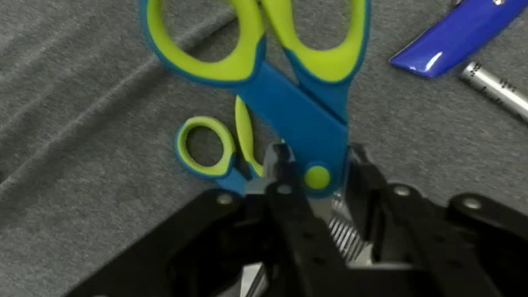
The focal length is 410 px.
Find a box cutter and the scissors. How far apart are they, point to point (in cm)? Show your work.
Box cutter: pixel (484, 11), depth ≈ 28.6 cm
Scissors: pixel (221, 172), depth ≈ 28.4 cm
Offset across the image ≈ 21.3 cm
Depth offset = 28.6 - 28.4 = 0.2 cm
Distance = √(offset across the image² + depth offset²) = √(21.3² + 0.2²) = 21.3 cm
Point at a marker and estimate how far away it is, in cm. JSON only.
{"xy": [489, 84], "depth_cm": 28.0}
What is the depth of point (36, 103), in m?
0.32
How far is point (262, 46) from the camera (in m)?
0.15
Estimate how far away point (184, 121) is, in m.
0.31
